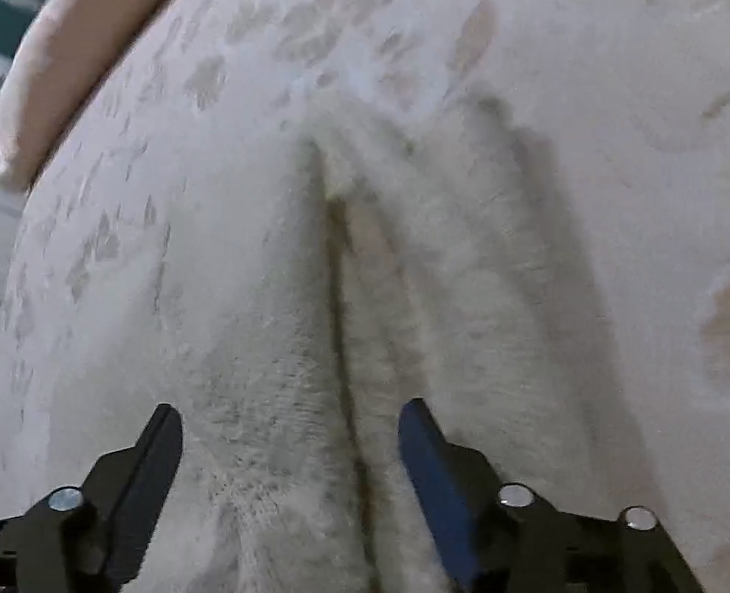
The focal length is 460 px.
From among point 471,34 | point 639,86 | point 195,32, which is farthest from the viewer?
point 195,32

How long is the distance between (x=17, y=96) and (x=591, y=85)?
3.461 ft

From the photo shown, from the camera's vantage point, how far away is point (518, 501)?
0.08 metres

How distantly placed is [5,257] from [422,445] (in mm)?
1703

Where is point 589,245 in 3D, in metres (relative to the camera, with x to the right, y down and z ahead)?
(0.081, -0.017, 0.148)

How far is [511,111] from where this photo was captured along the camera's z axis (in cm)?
18.0

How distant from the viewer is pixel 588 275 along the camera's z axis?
146mm

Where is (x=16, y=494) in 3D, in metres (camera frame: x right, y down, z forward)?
(-0.450, 0.271, 0.431)

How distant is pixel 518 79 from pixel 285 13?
243 millimetres

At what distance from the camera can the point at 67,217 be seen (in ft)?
1.83

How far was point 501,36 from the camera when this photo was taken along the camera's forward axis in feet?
0.63

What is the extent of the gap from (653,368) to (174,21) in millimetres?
699

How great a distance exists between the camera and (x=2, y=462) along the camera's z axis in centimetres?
50.7

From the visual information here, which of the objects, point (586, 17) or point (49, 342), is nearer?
point (586, 17)

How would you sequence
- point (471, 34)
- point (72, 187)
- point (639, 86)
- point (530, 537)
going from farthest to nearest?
point (72, 187), point (471, 34), point (639, 86), point (530, 537)

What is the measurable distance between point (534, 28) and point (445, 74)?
0.05 meters

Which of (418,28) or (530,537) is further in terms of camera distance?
(418,28)

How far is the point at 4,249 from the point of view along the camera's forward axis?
4.052 ft

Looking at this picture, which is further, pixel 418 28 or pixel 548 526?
pixel 418 28

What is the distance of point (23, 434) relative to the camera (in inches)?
17.93

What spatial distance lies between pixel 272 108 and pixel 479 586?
300 millimetres

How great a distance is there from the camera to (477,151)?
17.0 centimetres

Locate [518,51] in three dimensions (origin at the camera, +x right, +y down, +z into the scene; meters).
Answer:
(0.077, -0.113, 0.185)
